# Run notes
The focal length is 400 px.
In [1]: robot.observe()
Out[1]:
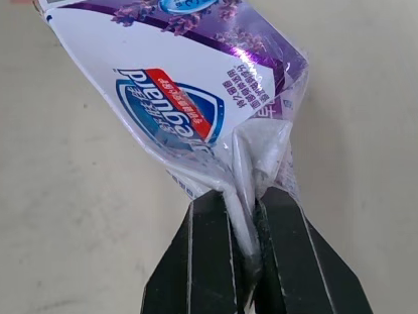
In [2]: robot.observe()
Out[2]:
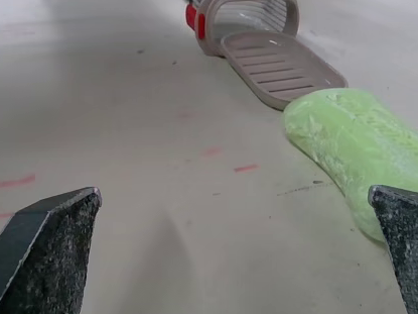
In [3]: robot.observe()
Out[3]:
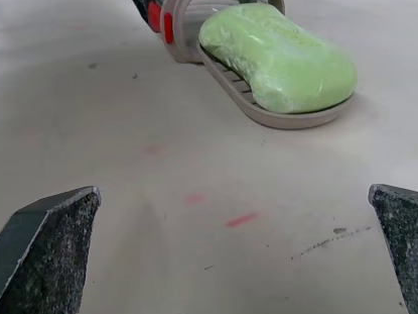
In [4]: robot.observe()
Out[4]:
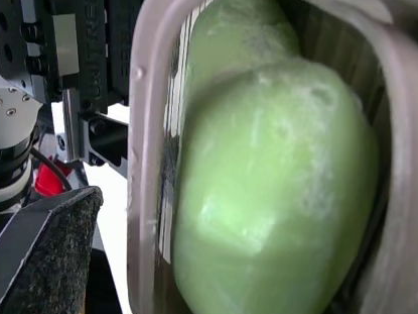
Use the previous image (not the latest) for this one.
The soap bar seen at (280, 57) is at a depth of 17 cm.
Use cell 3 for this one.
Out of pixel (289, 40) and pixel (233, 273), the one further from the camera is pixel (289, 40).
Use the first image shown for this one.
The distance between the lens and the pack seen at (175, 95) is 11 cm.
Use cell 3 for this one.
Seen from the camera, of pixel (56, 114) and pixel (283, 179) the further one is pixel (56, 114).
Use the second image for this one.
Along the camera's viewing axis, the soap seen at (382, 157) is 15 cm out.
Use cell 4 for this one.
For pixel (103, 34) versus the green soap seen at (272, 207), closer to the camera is the green soap seen at (272, 207).
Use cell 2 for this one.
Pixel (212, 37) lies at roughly 27 cm from the camera.
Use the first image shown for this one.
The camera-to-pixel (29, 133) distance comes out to 15 cm.
